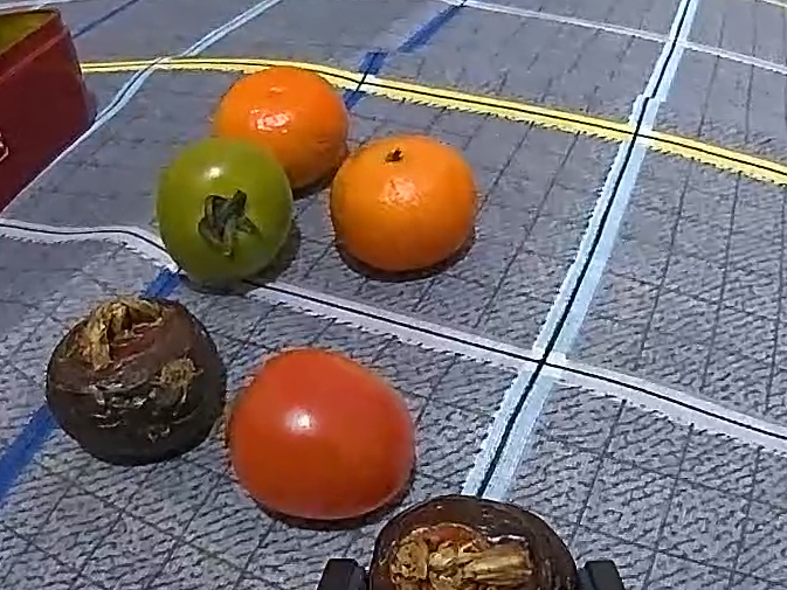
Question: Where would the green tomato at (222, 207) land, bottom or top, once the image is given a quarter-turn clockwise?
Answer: top

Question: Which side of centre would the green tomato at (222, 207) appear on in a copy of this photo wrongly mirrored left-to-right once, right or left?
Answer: right

